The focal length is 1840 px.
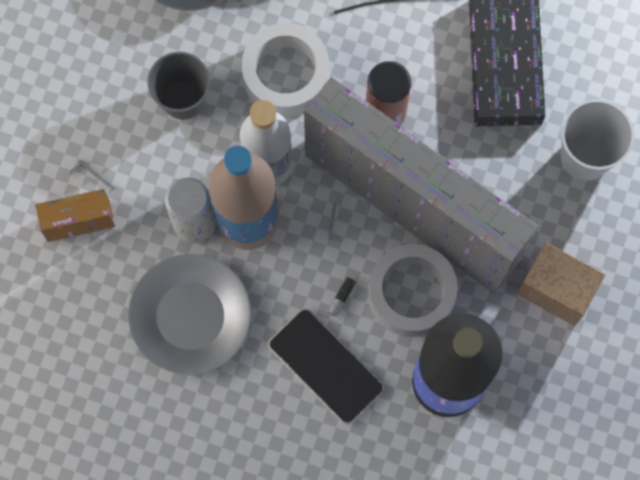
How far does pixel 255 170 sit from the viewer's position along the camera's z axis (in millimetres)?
2063

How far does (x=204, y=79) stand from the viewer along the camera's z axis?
7.460ft

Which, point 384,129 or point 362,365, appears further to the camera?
point 362,365

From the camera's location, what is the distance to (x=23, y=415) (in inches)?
88.12

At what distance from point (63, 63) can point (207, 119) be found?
0.650ft

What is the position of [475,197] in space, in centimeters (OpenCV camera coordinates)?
(17.7, -4.8, 208.9)

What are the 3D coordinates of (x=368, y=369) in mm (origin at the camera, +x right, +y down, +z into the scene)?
(59, 158, 2243)

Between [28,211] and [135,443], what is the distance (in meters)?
0.321

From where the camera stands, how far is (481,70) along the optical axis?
90.13 inches

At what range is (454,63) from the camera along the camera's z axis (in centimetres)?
233.4

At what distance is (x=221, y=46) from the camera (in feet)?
7.672

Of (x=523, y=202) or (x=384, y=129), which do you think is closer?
(x=384, y=129)

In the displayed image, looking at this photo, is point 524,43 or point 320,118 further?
point 524,43

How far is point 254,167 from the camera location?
6.773 feet

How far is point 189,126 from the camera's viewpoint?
2316mm

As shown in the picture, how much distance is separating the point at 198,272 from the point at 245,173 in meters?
0.289

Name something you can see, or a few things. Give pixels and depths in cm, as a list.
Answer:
- bottle (244,199): 207.5 cm

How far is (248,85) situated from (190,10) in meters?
0.125
